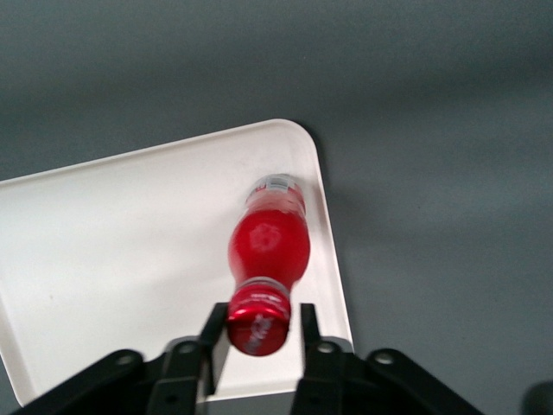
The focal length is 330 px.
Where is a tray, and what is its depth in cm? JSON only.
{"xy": [112, 252], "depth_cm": 33.6}
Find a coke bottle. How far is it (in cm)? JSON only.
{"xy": [267, 255], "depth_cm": 17.4}
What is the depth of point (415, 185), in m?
0.301
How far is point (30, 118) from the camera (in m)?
0.319
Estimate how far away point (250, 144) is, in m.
0.306
